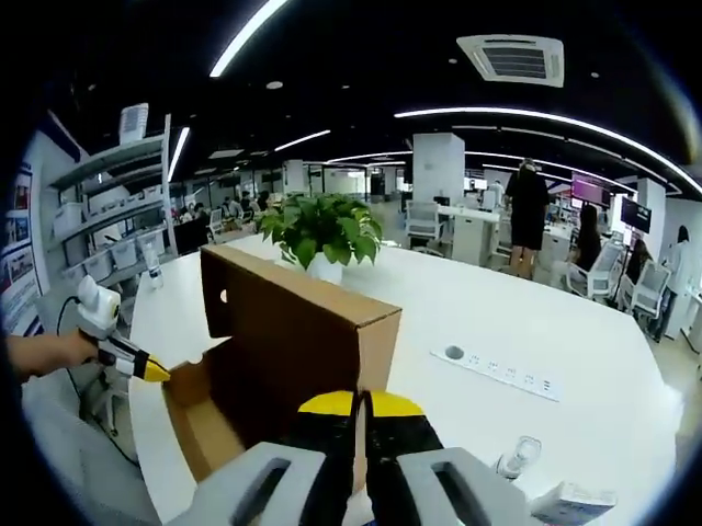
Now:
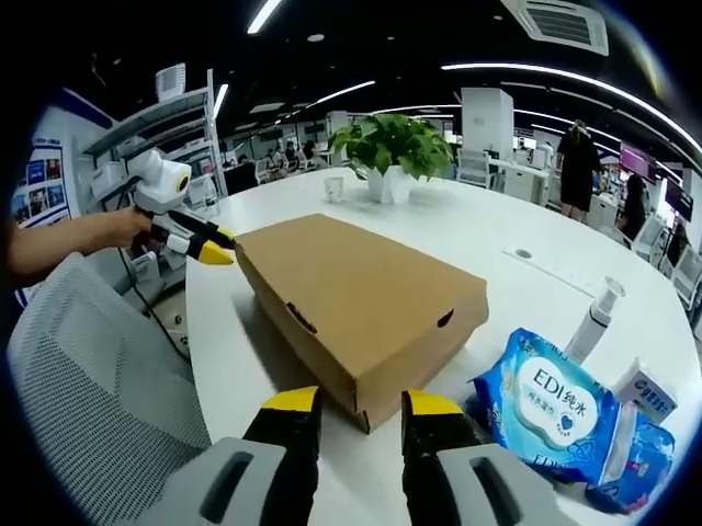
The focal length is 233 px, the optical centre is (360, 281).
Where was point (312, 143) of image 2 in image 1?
[266, 193]
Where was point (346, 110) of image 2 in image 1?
[301, 159]
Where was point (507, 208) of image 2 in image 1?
[446, 281]
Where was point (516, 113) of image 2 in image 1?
[467, 155]
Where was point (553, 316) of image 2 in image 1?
[473, 433]
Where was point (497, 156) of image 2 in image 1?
[447, 201]
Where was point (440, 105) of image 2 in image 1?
[392, 153]
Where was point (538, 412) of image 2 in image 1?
out of view
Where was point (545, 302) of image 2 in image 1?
[467, 418]
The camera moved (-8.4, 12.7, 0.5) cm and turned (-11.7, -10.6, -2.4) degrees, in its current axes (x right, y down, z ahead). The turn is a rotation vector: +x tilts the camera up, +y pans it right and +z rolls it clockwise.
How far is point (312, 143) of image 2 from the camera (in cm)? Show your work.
Match in image 1: (266, 193)
Lens distortion: too large to triangulate
Estimated depth ≈ 538.8 cm
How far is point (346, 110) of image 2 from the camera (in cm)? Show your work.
Match in image 1: (301, 159)
Lens distortion: too large to triangulate
Estimated depth ≈ 521.3 cm
